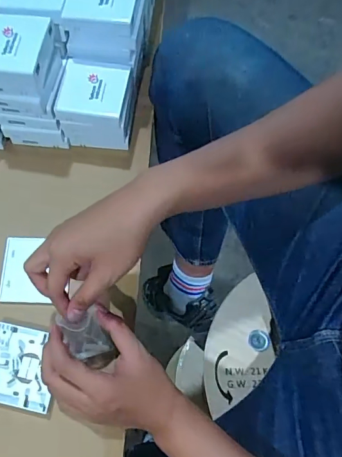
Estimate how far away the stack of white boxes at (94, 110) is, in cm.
54.7
